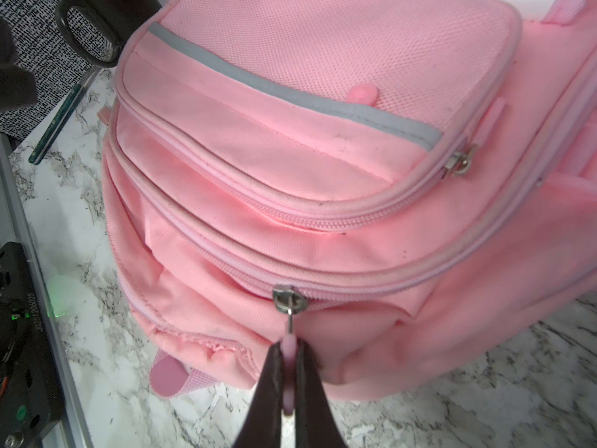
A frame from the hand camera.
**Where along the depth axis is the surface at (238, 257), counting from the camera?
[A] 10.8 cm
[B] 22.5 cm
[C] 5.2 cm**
[A] 10.8 cm

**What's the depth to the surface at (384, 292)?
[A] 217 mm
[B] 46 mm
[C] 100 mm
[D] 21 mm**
[C] 100 mm

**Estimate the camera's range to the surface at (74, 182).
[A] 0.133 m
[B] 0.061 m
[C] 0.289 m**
[C] 0.289 m

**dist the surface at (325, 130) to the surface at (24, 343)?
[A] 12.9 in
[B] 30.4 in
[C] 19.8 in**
[A] 12.9 in

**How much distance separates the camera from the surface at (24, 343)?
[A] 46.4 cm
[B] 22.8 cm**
[B] 22.8 cm

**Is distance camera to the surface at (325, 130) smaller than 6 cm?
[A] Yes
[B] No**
[B] No

